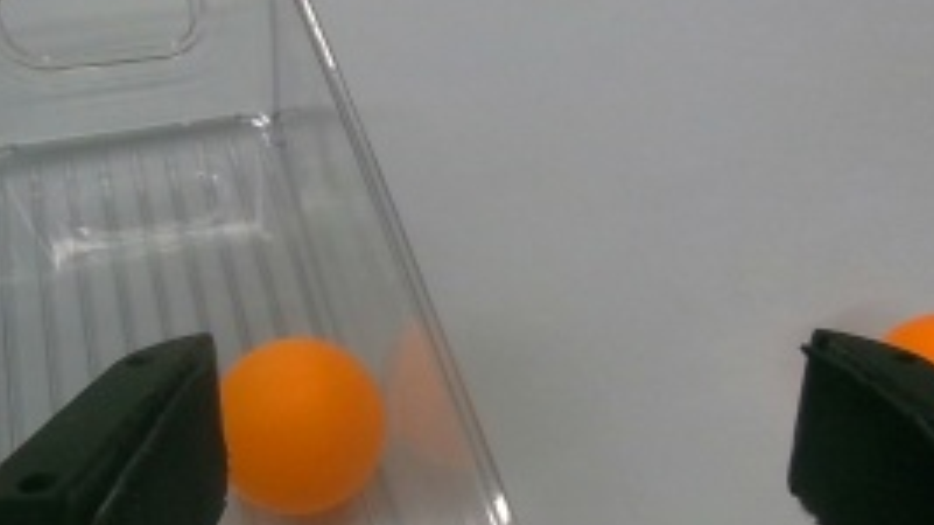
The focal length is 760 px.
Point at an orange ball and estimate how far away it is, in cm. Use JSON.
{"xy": [302, 400], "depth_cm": 16.1}
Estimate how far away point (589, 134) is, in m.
0.28
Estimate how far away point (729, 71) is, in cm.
30.4
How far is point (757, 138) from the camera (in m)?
0.29
